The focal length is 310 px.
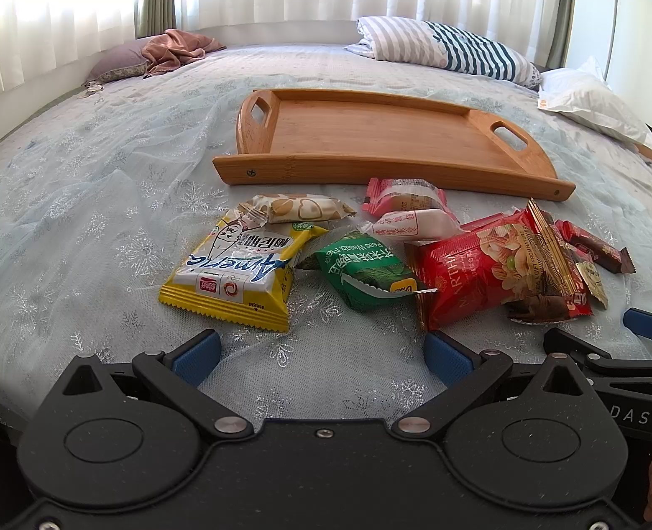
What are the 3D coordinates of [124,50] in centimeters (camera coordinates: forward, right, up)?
(80.7, -78.6, 83.3)

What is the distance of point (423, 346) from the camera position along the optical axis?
0.450ft

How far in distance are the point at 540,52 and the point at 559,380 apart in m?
2.092

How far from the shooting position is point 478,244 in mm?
146

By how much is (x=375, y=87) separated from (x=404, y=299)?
20.56 inches

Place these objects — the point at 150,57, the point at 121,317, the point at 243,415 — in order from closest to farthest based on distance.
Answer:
the point at 243,415
the point at 121,317
the point at 150,57

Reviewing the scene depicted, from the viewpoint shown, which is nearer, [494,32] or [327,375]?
[327,375]

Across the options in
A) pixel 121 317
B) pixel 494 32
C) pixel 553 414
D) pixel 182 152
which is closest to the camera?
pixel 553 414

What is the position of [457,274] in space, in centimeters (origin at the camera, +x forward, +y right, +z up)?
(14.6, 6.5, -0.5)

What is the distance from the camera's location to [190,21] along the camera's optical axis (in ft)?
3.844

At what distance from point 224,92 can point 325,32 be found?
1270 millimetres

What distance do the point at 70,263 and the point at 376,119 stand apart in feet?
1.211

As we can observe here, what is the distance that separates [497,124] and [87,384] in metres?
0.506

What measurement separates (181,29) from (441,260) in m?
1.826

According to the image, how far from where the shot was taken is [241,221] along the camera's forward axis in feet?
0.593

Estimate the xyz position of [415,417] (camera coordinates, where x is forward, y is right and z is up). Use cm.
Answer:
(6.3, 2.0, -3.5)

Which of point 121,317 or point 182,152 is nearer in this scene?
point 121,317

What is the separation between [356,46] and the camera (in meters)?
1.113

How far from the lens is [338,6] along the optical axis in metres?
1.183

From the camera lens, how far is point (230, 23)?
1.226 metres

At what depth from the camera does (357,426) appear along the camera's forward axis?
0.061m

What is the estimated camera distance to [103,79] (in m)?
0.826

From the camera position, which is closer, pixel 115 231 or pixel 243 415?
pixel 243 415
